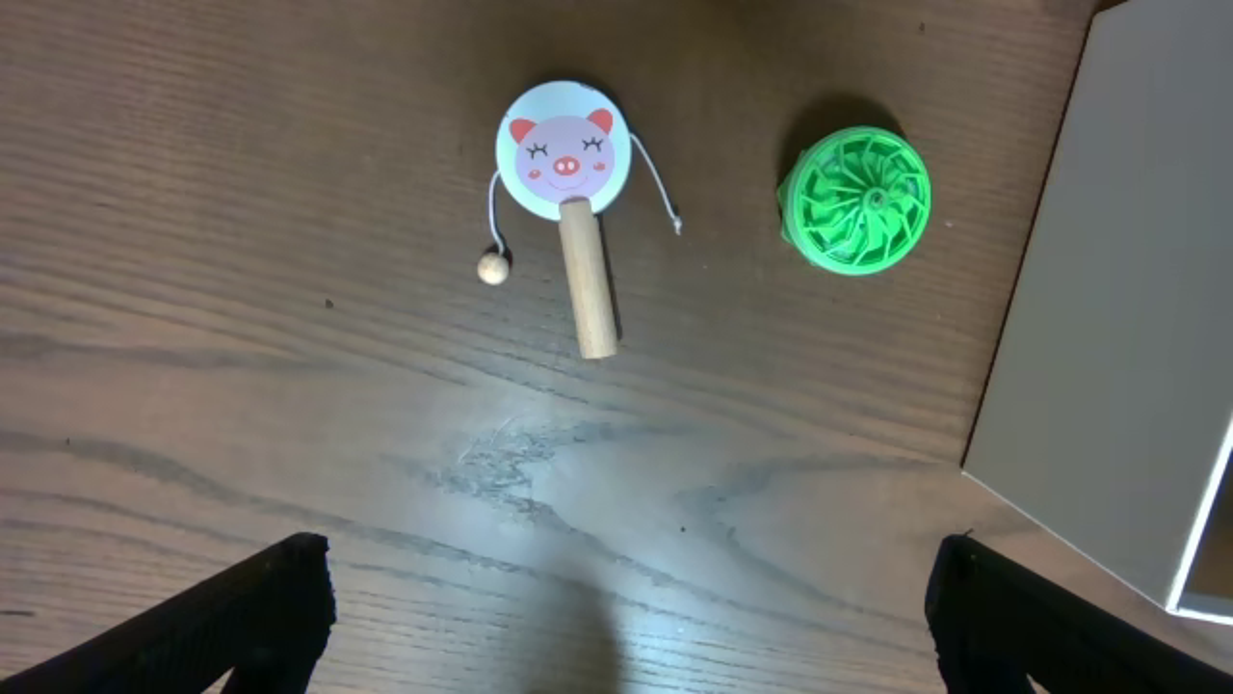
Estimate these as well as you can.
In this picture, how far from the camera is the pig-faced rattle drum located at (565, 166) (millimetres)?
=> around 230 mm
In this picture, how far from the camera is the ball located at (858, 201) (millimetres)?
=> around 217 mm
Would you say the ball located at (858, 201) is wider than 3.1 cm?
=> yes
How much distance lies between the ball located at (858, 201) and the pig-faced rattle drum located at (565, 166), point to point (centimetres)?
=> around 10.5 cm
